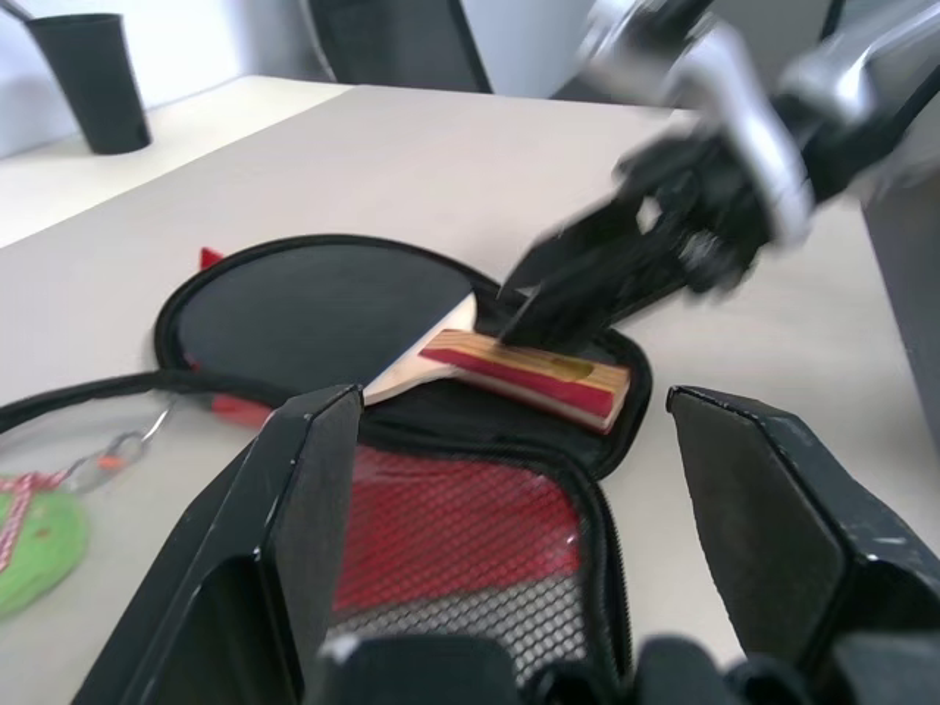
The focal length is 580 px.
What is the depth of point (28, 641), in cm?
18.4
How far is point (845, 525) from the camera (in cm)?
6.1
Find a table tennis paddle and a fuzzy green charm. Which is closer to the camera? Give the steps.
Table tennis paddle: at (582, 389), depth ≈ 24.3 cm
Fuzzy green charm: at (53, 535), depth ≈ 21.5 cm
Depths: 21.5 < 24.3
Answer: fuzzy green charm
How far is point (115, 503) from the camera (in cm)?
22.8
